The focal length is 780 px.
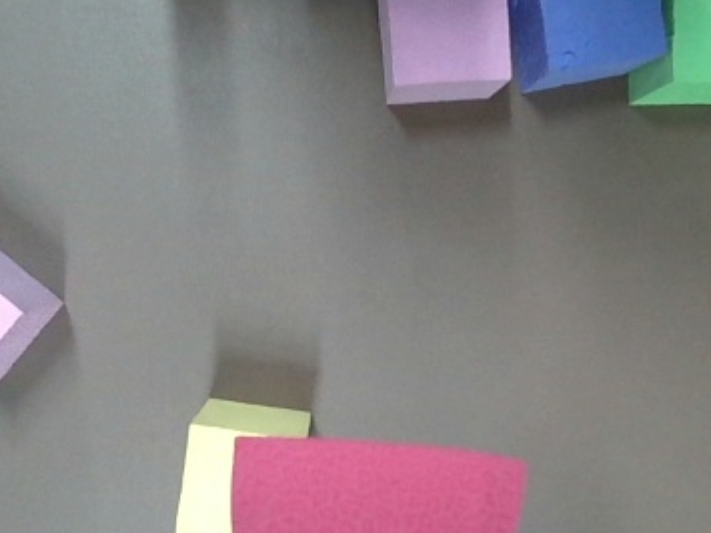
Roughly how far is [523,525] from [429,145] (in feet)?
0.78

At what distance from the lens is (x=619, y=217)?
0.46 meters

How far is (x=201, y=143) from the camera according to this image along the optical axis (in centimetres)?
44.9

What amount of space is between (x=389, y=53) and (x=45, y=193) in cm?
20.6

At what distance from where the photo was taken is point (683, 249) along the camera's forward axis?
1.504 feet

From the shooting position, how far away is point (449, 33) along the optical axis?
1.273ft

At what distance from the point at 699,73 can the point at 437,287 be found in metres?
0.18

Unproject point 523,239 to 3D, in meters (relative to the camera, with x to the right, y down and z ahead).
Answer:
(0.100, -0.016, 0.456)

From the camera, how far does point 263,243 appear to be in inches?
17.84

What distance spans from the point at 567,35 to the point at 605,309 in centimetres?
16.2

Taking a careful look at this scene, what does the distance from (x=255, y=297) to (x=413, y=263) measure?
94 millimetres

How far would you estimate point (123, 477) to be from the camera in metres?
0.46

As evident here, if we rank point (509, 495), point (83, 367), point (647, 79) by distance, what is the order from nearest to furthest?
1. point (509, 495)
2. point (647, 79)
3. point (83, 367)

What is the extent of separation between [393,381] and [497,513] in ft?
1.02

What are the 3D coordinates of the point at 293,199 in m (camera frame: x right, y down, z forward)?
(-0.034, -0.037, 0.452)

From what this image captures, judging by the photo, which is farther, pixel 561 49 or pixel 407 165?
pixel 407 165

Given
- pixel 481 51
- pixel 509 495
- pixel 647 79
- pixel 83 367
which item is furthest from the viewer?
pixel 83 367

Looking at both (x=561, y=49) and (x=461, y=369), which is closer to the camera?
(x=561, y=49)

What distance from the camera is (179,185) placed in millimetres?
450

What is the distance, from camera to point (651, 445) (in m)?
0.46

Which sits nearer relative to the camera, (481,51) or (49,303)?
(481,51)

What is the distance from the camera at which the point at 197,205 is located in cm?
45.1

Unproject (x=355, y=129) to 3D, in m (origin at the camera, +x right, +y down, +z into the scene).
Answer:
(0.001, -0.077, 0.451)
